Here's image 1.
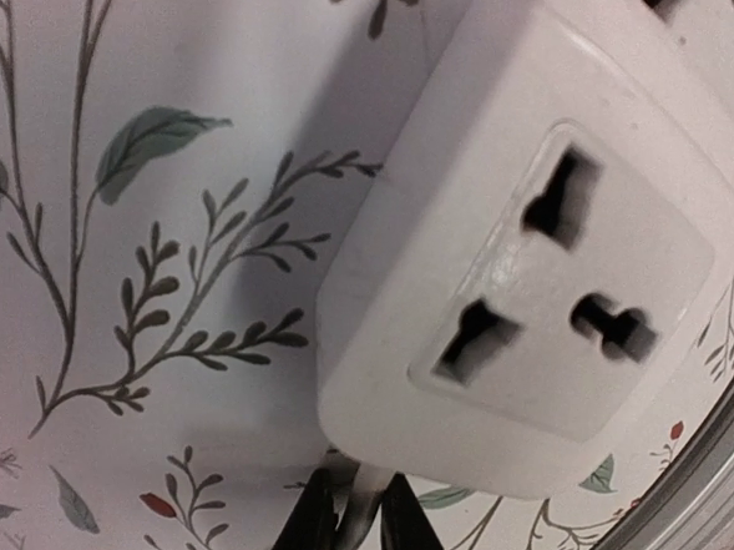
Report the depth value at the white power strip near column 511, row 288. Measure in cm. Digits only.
4.5

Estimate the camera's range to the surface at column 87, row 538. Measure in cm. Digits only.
10.2

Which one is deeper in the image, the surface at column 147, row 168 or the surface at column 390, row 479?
surface at column 390, row 479

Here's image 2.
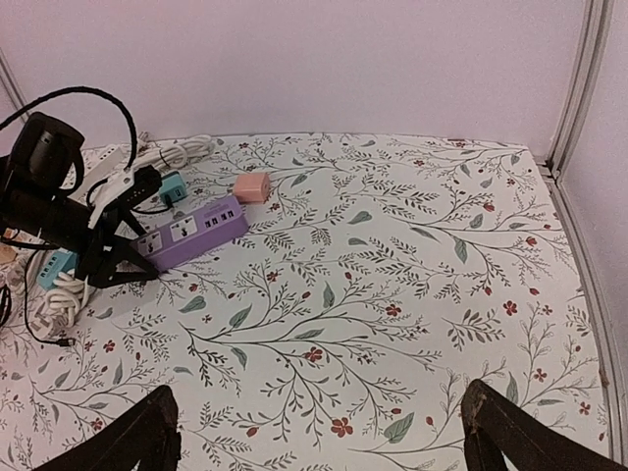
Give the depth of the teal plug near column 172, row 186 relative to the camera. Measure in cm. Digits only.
47.2

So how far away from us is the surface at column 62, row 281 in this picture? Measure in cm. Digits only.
37.2

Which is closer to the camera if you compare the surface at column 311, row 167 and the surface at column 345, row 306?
surface at column 345, row 306

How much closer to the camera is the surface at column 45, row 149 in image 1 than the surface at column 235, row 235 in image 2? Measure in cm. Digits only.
35.5

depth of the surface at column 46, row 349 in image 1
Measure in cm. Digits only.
7.5

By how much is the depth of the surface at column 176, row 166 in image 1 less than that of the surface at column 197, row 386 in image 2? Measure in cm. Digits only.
22.8

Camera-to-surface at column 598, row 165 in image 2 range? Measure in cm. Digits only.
35.7

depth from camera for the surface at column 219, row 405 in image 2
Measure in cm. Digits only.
27.7

